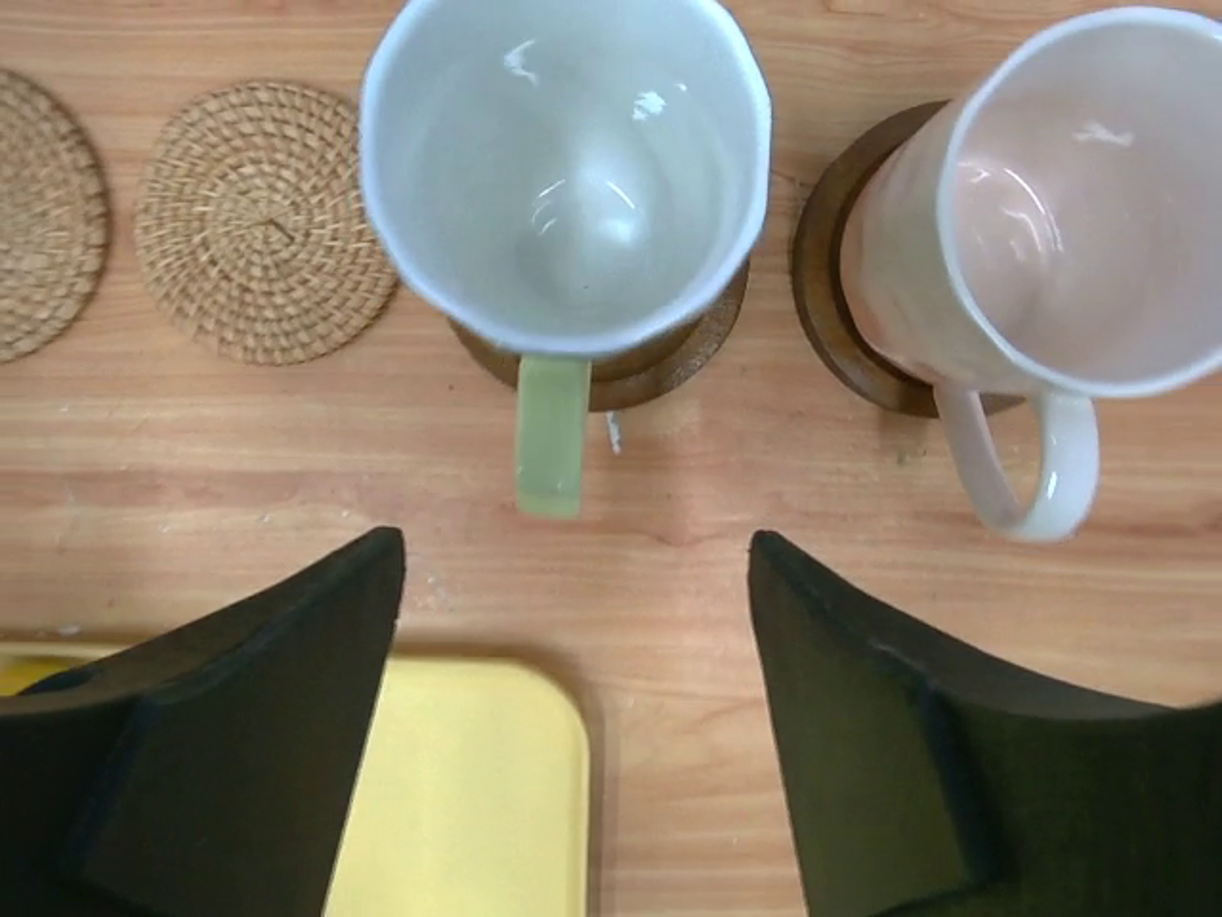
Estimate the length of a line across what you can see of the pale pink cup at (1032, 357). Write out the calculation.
True size ~ 12.1 cm
Endpoints: (1032, 39), (1032, 541)
Size in pixels = 541 - 39 = 502 px
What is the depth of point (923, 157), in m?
0.185
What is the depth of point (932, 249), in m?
0.174
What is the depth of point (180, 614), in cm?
27.7
